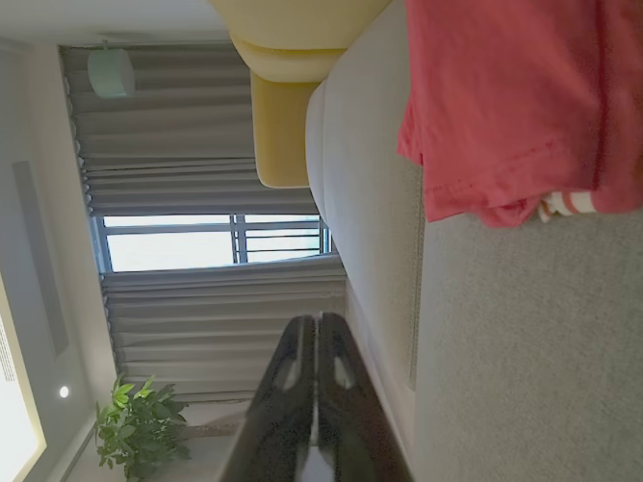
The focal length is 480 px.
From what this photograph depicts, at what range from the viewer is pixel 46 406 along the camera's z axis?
330.7 centimetres

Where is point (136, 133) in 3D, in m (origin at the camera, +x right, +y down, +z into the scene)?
(-1.396, -0.806, 3.639)

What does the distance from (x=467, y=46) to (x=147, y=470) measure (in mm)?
3861

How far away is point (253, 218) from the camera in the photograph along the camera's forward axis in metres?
3.956

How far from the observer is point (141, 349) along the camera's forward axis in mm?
4078

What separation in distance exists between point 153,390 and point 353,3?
11.027 ft

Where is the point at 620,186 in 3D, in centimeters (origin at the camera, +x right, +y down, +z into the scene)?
(9.1, -1.6, 14.7)

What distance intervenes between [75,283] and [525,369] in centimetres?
411.5

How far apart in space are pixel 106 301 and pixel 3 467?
5.134ft

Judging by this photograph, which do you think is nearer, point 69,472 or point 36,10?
point 36,10

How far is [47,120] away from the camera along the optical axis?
11.305ft

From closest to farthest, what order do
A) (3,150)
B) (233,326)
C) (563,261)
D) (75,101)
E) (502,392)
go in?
(563,261) → (502,392) → (3,150) → (75,101) → (233,326)

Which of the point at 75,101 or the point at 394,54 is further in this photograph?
the point at 75,101

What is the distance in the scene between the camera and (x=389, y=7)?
0.696m

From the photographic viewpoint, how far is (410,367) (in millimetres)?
640

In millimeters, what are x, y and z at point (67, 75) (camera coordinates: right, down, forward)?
(-1835, -1193, 3505)

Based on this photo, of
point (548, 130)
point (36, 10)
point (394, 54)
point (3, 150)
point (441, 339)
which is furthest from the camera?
point (3, 150)

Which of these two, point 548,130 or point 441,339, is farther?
point 441,339

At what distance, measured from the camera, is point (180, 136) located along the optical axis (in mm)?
3676

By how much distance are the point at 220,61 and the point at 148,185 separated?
42.50 inches

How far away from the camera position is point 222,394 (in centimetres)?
422.1

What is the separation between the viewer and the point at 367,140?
2.466 feet

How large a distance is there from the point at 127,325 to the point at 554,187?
430.7 centimetres
